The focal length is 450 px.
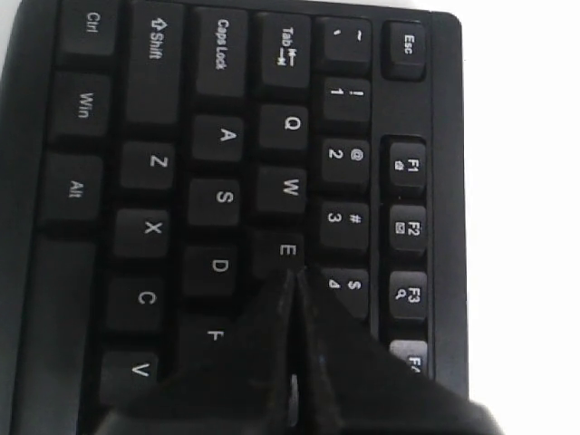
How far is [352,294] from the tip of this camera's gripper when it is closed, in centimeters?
1.9

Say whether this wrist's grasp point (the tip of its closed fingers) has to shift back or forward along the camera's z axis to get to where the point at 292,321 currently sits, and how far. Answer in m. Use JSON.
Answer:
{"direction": "back", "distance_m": 0.024}

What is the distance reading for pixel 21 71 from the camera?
0.429 ft

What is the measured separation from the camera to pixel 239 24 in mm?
134

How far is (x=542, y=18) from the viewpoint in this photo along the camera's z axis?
16.8 centimetres

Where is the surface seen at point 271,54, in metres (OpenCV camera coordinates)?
(-0.005, -0.043, 0.134)

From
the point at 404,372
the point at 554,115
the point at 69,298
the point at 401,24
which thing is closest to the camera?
the point at 404,372

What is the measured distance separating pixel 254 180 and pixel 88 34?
6.3 centimetres

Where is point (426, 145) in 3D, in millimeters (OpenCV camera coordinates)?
(42, -17, 138)

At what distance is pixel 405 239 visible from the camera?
0.426ft

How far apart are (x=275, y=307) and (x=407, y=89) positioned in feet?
0.275

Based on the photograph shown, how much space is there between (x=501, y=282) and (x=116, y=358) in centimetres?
12.3

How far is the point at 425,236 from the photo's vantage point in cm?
13.2

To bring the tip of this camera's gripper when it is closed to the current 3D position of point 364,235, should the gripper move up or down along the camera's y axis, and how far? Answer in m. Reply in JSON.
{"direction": "up", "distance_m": 0.023}

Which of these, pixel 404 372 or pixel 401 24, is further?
pixel 401 24

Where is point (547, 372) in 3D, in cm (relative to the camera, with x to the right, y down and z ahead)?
(8.7, 5.8, 15.2)

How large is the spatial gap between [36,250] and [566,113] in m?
0.180

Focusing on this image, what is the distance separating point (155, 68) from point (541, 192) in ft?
0.445

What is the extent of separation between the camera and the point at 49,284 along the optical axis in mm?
121

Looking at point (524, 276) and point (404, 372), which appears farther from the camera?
point (524, 276)

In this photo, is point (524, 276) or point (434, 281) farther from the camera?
point (524, 276)

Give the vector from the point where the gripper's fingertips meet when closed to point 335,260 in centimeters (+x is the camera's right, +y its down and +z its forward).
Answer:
(1.2, -1.6, 1.0)

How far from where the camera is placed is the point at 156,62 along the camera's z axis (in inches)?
5.11

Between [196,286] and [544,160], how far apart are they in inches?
5.04

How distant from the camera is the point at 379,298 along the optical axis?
129mm

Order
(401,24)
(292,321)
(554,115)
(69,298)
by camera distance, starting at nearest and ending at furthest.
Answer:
(292,321)
(69,298)
(401,24)
(554,115)

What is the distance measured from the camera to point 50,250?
12.2 cm
